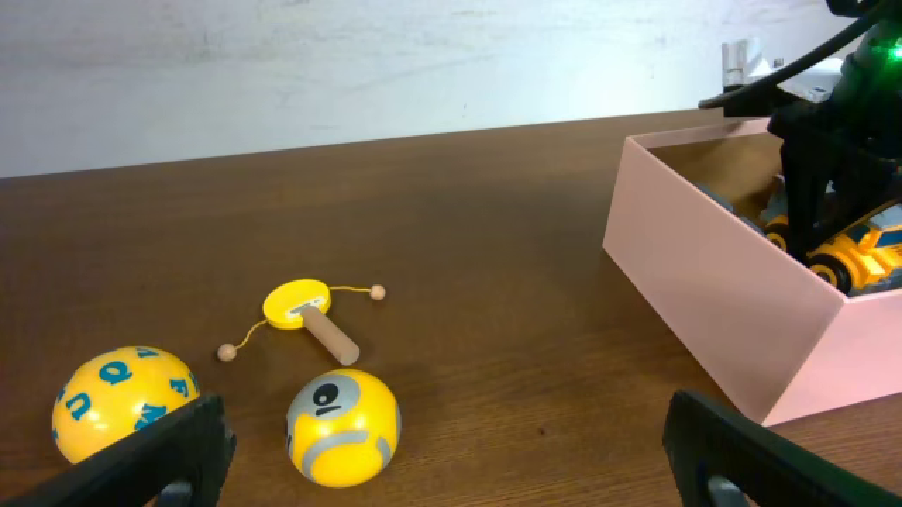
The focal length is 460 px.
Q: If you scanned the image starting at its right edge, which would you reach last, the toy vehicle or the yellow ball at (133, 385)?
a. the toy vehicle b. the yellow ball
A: b.
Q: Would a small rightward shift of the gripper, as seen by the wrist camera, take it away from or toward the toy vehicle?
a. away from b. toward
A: b.
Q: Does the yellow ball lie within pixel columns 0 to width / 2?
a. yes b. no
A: a.
